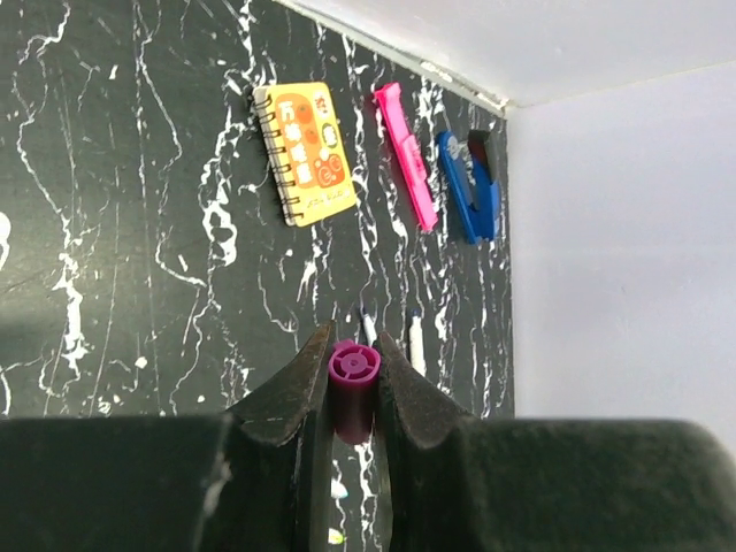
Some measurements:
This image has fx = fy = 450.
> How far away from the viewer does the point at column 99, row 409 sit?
243 mm
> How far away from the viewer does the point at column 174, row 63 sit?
279 mm
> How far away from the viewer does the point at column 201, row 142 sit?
294 mm
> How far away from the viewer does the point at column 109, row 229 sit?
249 mm
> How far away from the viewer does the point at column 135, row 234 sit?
259 mm
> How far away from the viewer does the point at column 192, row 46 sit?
288 mm
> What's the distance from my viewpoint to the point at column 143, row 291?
263 mm
